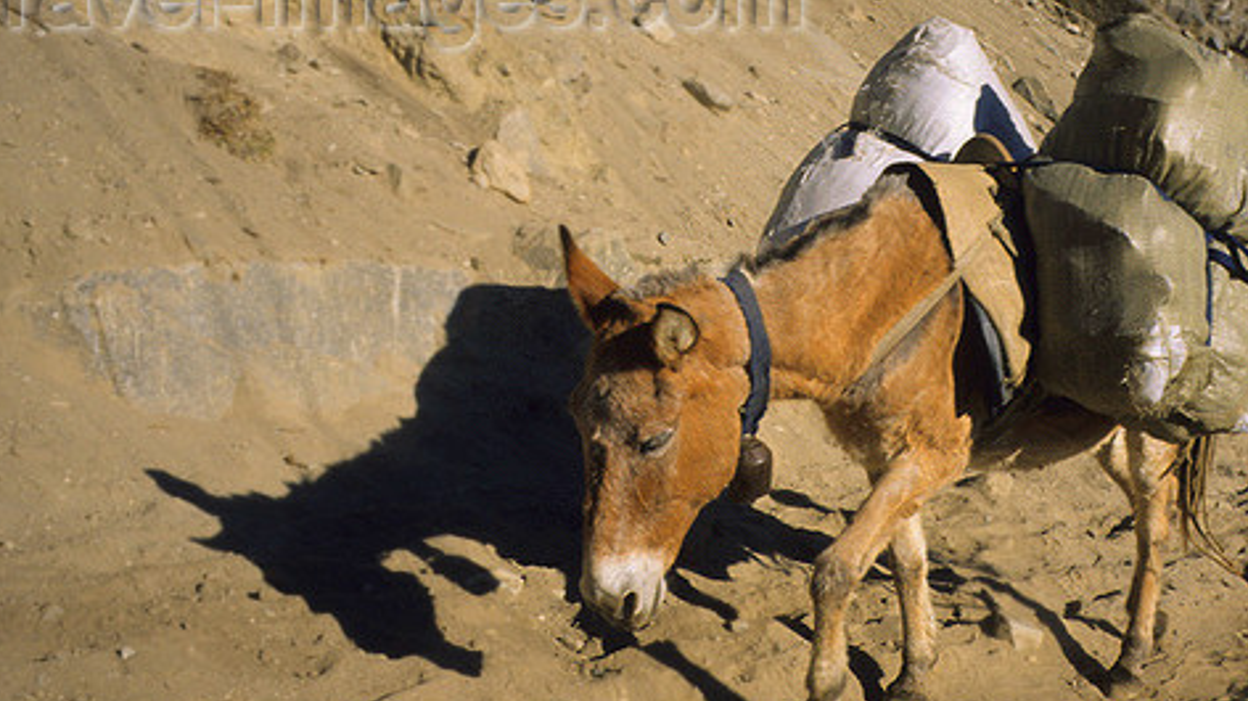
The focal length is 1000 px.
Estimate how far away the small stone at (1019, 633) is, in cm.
484.8
